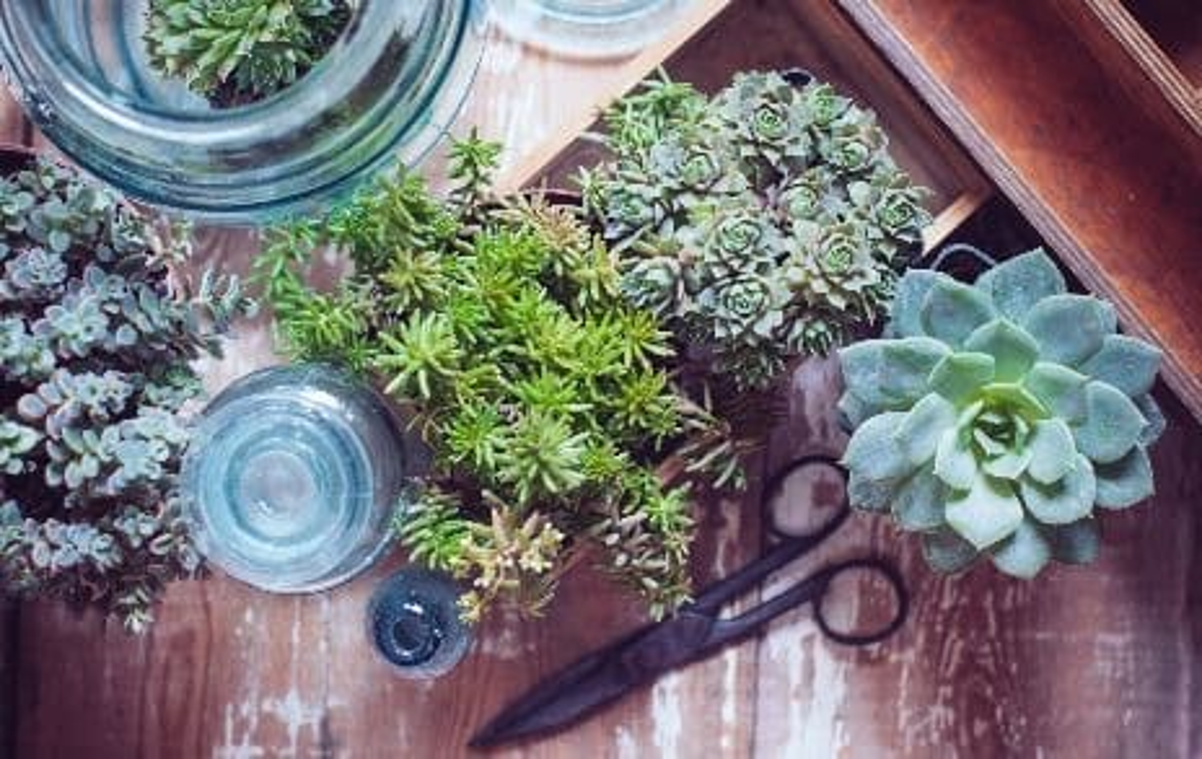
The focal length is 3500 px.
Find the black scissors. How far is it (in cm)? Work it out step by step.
Pixel: (705, 623)
Opposite edges: (472, 742), (882, 560)
Apparent size = sqrt((882 - 472)**2 + (742 - 560)**2) = 449 px
True size ~ 18.4 cm
Distance from the camera = focal length * true size / apparent size = 3500 * 18.4 / 449 = 143.4 cm
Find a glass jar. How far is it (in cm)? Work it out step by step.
Pixel: (296, 477)
Opposite edges: (213, 563), (379, 397)
Apparent size = sqrt((379 - 213)**2 + (563 - 397)**2) = 235 px
True size ~ 9.1 cm
Distance from the camera = focal length * true size / apparent size = 3500 * 9.1 / 235 = 135.5 cm
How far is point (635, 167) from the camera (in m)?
1.353
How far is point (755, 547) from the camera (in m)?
1.449
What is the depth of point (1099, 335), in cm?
133.3
